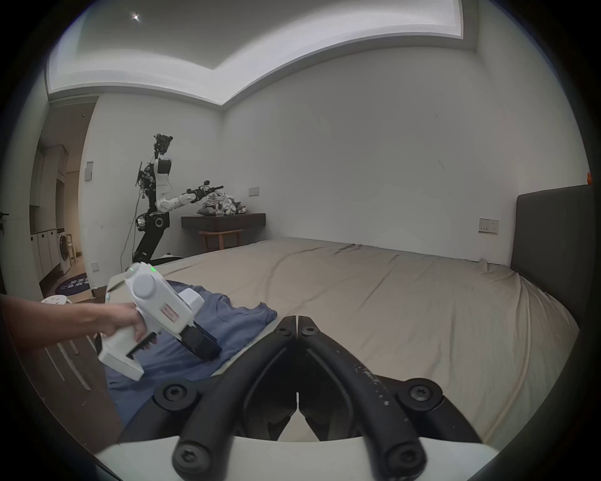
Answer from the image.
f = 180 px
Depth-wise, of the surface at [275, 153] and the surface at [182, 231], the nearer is the surface at [275, 153].
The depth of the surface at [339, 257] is 103cm.
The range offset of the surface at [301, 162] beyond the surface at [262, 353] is 144cm.
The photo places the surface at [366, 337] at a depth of 36cm.
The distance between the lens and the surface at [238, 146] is 197cm.
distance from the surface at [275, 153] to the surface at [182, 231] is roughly 149cm
